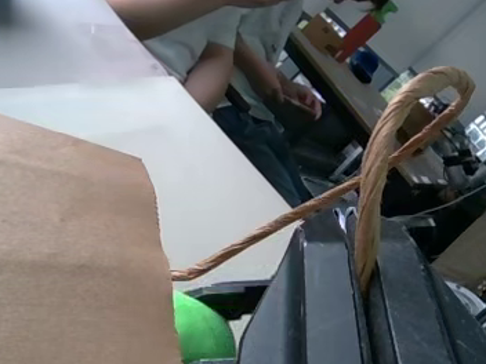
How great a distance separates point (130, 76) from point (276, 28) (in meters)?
0.879

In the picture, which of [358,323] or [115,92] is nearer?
[358,323]

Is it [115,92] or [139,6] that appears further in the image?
[139,6]

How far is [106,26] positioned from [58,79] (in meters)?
0.188

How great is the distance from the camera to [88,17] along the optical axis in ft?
2.028

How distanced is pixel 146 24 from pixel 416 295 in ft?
2.656

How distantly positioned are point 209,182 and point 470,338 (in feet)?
1.620

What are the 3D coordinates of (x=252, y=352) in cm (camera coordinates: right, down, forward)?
(0.1, 2.0, 6.3)

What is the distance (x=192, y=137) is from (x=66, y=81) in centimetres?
15.8

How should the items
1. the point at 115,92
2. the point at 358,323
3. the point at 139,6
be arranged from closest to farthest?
the point at 358,323 < the point at 115,92 < the point at 139,6

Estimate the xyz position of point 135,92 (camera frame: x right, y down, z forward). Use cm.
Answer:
(-10.7, -9.1, 57.2)

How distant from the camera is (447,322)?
0.217 ft

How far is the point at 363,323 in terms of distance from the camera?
0.209ft

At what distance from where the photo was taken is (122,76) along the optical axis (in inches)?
22.77

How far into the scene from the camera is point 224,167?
613 millimetres

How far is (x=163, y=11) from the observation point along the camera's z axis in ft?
2.692

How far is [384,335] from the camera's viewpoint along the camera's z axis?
0.207 feet

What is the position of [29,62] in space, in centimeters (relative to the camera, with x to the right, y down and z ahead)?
(-17.1, -9.6, 46.1)

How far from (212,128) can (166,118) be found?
4.02 inches

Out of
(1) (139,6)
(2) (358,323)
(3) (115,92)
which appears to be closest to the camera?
(2) (358,323)

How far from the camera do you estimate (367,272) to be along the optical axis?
0.072 metres

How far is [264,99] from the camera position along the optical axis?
1393 mm
